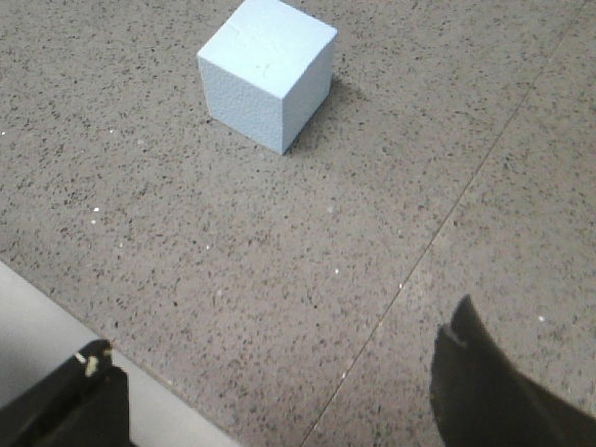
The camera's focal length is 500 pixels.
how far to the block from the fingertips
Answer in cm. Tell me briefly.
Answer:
The separation between the fingertips and the block measures 21.2 cm.
